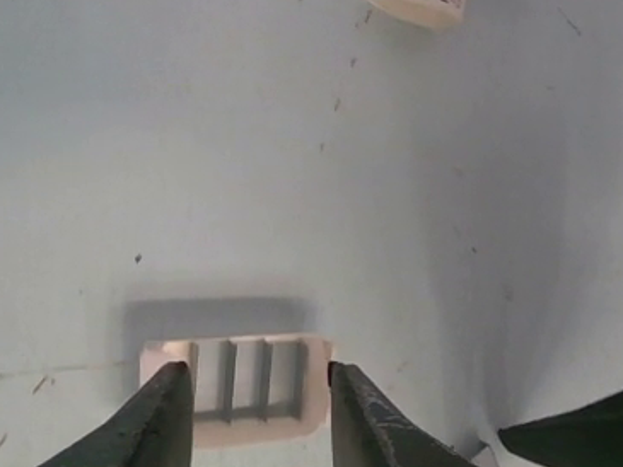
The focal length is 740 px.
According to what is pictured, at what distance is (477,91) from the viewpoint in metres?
0.278

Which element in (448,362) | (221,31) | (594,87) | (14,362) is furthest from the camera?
(594,87)

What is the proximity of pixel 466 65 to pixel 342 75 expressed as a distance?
0.175 feet

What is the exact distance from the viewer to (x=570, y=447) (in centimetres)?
26.2

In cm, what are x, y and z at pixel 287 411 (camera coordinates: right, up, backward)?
(-0.8, -6.0, -24.3)

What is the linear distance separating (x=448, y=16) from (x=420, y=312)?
10.3 cm

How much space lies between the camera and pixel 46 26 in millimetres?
200

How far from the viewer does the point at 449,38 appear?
0.886ft

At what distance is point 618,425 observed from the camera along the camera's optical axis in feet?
0.778

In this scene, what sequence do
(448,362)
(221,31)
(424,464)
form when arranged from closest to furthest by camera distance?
(424,464)
(221,31)
(448,362)

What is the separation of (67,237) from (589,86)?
0.216 meters

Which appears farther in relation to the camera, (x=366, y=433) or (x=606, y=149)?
(x=606, y=149)

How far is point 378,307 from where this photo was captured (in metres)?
0.262

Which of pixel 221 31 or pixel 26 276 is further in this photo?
pixel 221 31

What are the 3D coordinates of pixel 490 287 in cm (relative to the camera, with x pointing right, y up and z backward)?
(6.9, -2.1, -28.7)

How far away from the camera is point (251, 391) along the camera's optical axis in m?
0.237

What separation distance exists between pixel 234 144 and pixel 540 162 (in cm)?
13.1

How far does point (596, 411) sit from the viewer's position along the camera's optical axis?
248 mm

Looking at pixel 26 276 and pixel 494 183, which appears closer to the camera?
pixel 26 276

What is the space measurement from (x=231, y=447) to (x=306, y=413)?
28 mm

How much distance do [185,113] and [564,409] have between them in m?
0.205

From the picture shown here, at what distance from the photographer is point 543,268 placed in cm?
30.1

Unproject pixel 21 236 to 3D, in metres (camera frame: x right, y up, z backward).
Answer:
(-0.081, -0.001, -0.200)
